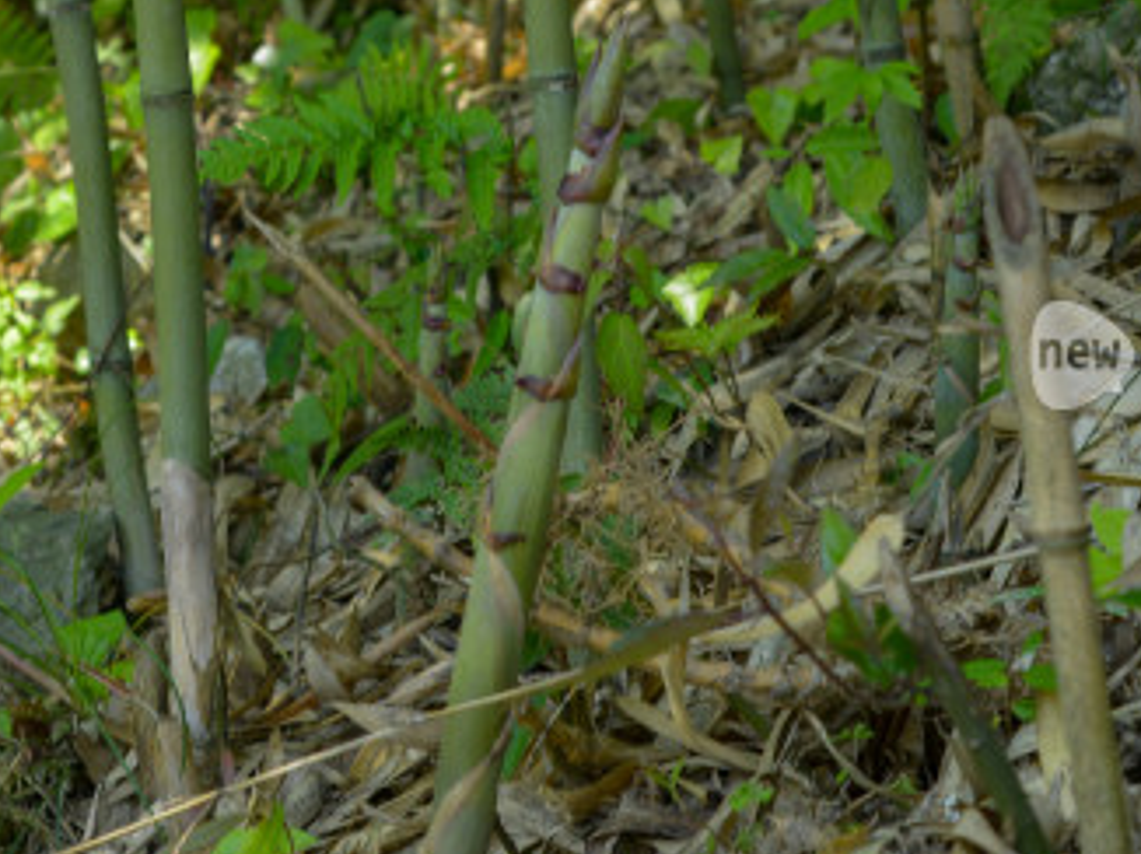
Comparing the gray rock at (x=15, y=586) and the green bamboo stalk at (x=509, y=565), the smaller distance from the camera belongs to the green bamboo stalk.
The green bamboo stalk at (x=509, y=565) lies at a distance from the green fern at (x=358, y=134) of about 0.87 m.
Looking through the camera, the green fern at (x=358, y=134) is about 2.90 m away.
